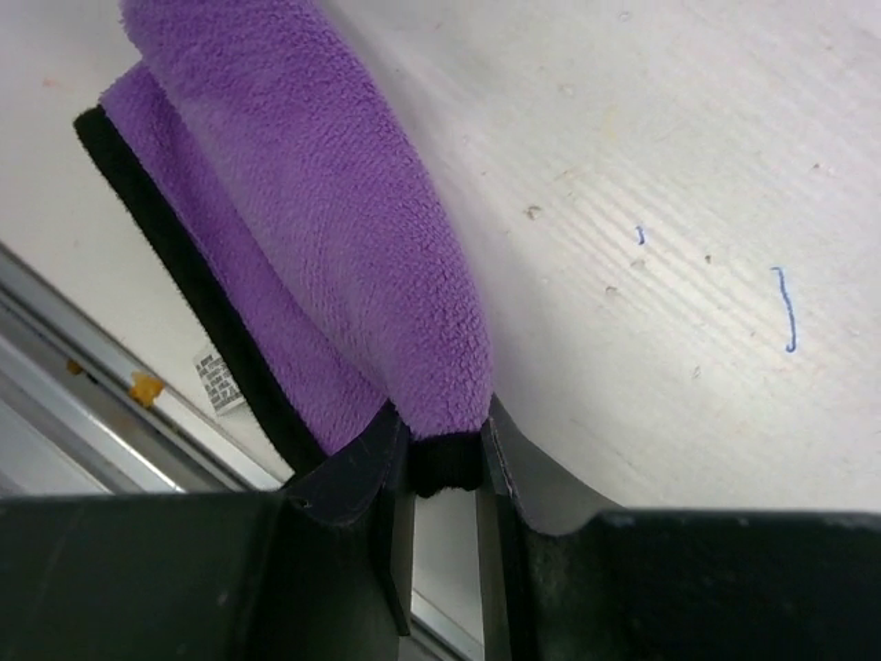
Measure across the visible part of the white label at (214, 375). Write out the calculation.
Real size ~ 2.2 cm
Edges: (202, 350), (232, 409)
Apparent size = sqrt((232 - 202)**2 + (409 - 350)**2) = 66 px
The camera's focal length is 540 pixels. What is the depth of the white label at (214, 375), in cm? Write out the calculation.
Depth = focal length * real size / apparent size = 540 * 2.2 / 66 = 18.0 cm
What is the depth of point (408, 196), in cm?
13.3
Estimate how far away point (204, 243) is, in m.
0.15
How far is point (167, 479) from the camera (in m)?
0.18
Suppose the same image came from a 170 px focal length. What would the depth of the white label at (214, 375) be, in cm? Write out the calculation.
Depth = focal length * real size / apparent size = 170 * 2.2 / 66 = 5.7 cm
